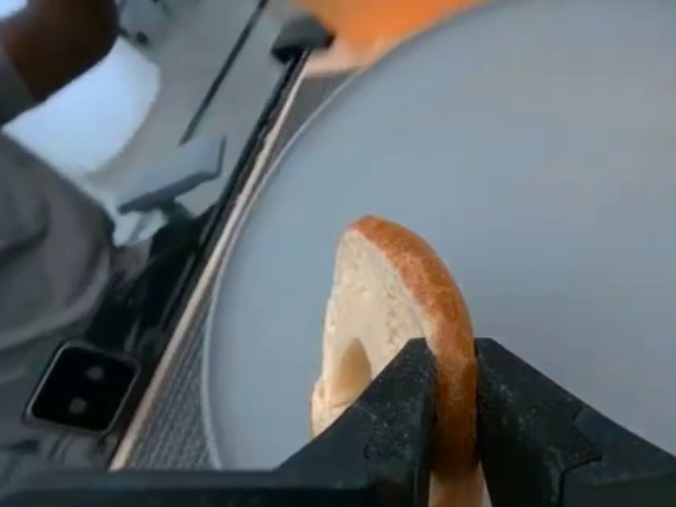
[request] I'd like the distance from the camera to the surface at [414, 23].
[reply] about 299 mm
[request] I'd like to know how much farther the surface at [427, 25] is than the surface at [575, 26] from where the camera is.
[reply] about 54 mm
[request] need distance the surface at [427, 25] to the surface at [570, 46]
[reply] about 82 mm
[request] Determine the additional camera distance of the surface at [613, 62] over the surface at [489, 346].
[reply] about 104 mm
